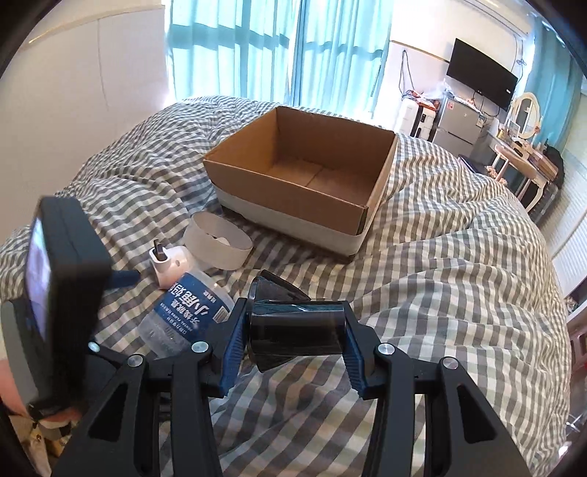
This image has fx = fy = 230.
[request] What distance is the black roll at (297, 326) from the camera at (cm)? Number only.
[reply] 9.7
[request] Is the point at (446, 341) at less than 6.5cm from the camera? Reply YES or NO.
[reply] NO
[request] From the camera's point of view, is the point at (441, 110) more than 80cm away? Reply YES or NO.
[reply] YES
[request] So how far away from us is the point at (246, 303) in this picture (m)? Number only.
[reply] 0.108
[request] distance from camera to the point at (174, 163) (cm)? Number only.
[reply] 32.9
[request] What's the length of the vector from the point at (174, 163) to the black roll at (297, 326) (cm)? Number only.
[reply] 35.7
